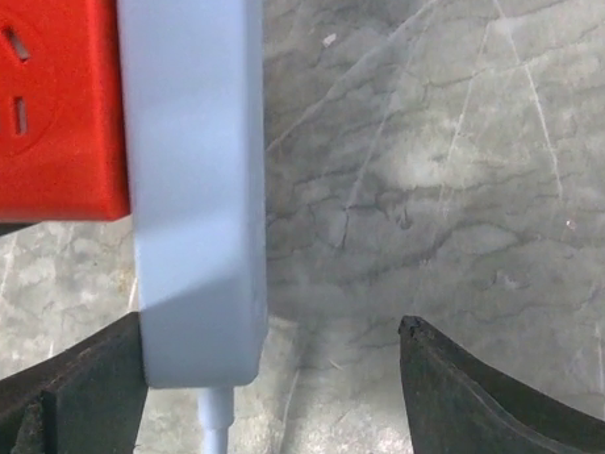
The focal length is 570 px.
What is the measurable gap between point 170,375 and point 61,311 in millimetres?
120

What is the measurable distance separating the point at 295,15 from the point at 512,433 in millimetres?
148

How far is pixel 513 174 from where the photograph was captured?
148 mm

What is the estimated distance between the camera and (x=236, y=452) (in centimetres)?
18.9

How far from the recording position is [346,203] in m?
0.172

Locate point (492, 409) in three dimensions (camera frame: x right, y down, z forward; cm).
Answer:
(2.8, 2.7, 8.2)

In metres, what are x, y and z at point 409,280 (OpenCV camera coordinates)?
(0.030, 0.015, 0.161)

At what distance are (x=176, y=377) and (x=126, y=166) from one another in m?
0.052

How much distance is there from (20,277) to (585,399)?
0.226m

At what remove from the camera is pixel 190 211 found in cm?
12.8

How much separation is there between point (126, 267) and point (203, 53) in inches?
4.65

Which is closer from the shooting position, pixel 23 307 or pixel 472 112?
pixel 472 112

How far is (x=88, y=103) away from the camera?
0.119 metres

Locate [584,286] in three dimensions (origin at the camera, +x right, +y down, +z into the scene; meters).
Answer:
(0.069, 0.015, 0.139)

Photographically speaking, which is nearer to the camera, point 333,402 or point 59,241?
point 333,402

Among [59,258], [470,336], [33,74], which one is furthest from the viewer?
[59,258]

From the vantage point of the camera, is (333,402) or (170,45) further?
(333,402)

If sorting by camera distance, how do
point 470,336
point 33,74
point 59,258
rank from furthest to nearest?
point 59,258
point 470,336
point 33,74

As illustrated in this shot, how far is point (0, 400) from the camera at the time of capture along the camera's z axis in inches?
3.32

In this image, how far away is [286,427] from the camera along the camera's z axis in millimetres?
180

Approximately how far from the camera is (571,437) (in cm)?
6.9

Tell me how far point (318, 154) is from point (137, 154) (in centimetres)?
6.6

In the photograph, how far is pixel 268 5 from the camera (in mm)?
188
